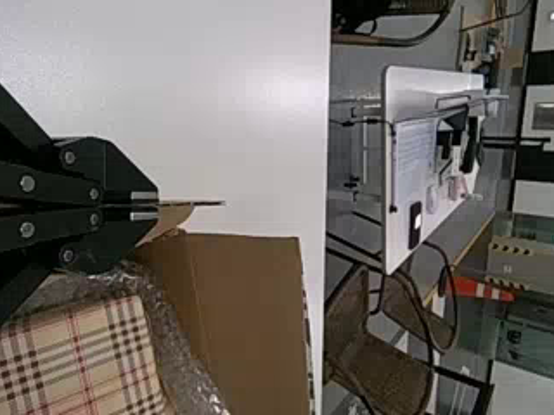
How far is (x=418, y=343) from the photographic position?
4.009 meters

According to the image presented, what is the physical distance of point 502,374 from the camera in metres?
8.101

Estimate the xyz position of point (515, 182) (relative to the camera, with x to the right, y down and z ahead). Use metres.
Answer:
(5.805, -0.615, 8.636)

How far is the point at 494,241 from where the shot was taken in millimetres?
7159

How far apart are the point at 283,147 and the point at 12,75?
0.279 m

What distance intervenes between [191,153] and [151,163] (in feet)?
0.142

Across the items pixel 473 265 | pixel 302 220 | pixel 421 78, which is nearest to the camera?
pixel 302 220

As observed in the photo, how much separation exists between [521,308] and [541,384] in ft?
7.265

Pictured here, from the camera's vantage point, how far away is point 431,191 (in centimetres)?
129.6

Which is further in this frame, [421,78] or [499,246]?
[499,246]

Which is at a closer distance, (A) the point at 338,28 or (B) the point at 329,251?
(A) the point at 338,28

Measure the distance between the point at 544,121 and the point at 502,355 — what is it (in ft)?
19.054

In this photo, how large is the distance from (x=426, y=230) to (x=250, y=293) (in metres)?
1.252

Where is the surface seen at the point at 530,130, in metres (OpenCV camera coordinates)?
(5.915, -1.805, 8.210)

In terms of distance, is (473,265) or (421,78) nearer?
(421,78)

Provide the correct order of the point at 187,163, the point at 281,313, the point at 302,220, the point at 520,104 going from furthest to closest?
the point at 520,104, the point at 302,220, the point at 187,163, the point at 281,313

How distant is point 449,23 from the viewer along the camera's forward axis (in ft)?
11.492

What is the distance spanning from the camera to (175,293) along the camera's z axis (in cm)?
25.5

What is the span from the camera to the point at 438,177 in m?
1.343

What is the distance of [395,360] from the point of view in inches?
64.46

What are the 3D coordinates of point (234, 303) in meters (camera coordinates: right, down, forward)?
(-0.026, 0.061, 0.242)

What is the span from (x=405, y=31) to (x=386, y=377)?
255.5cm

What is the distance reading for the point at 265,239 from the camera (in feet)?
0.730
